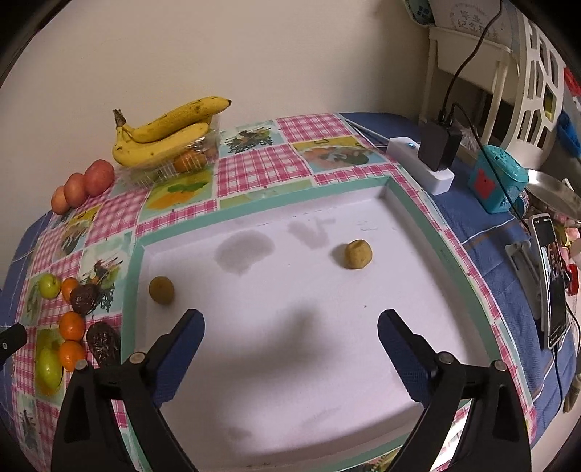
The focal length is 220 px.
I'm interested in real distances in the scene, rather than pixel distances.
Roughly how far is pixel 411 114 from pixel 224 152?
49.1 centimetres

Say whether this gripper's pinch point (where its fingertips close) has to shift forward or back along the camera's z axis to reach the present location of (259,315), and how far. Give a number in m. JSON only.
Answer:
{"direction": "forward", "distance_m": 0.045}

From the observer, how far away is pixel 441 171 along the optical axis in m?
0.242

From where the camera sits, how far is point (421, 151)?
248 mm

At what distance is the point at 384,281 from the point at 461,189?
0.227 m

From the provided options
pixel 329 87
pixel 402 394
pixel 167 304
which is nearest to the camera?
pixel 402 394

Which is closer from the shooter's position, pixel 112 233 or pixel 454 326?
pixel 454 326

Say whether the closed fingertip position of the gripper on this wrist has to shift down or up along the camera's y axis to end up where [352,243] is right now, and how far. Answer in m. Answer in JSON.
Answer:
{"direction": "up", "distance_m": 0.041}

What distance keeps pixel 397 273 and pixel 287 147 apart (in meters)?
0.263

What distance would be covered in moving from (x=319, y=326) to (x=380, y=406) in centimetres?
8.1

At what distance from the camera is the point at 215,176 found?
294 millimetres

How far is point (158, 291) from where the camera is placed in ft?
0.559

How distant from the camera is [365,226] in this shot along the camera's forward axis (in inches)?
8.63

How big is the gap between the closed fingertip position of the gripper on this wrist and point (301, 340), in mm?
46

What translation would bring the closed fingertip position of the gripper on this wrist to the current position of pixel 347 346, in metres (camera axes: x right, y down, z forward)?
(0.043, 0.037, 0.024)

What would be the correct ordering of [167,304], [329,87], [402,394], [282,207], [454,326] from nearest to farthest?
[402,394]
[454,326]
[167,304]
[282,207]
[329,87]

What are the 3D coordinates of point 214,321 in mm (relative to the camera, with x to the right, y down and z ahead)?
(-63, 60, 172)

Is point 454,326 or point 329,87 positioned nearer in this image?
point 454,326

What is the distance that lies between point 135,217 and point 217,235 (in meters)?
0.149

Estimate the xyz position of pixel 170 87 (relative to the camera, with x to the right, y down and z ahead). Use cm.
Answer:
(-23.5, -32.0, 30.5)

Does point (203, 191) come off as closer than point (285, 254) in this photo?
No

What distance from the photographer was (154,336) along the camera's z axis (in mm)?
165

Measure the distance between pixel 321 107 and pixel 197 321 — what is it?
484mm

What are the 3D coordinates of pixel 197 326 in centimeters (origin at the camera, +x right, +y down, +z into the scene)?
(-4.6, 3.9, 10.0)

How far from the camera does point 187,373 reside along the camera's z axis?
14.7 centimetres

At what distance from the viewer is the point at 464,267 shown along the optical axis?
0.185 meters

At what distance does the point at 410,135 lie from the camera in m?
0.366
